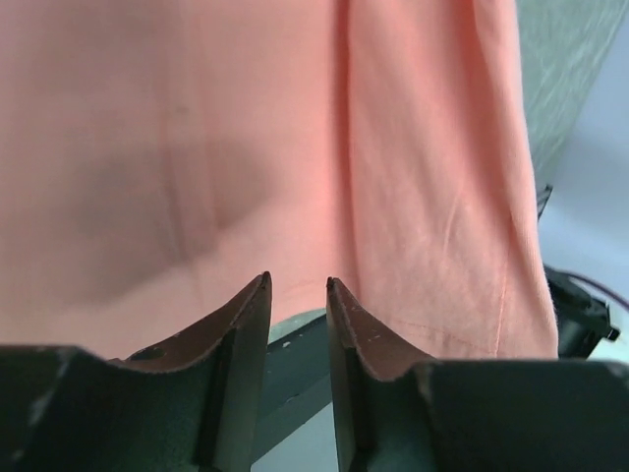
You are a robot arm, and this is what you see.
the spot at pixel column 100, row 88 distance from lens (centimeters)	11.8
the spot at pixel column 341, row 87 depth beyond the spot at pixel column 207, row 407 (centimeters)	12.8
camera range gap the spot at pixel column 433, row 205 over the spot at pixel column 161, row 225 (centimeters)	2.6
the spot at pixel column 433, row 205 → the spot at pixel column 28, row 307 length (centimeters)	16.9
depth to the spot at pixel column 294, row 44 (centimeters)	16.0
